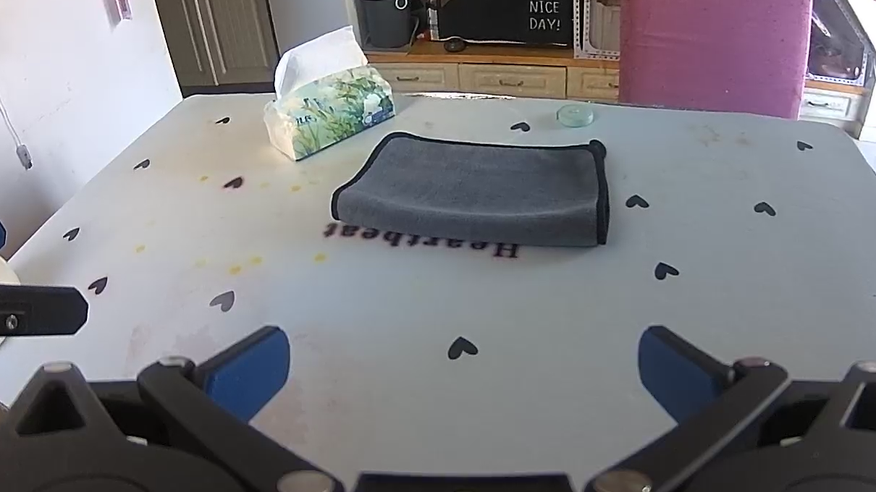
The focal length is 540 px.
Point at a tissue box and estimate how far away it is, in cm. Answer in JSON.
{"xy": [350, 101], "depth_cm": 75.5}
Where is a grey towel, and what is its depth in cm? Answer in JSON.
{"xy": [547, 196], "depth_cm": 60.9}
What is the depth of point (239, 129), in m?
0.84
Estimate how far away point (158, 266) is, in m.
0.57
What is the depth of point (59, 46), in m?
1.00
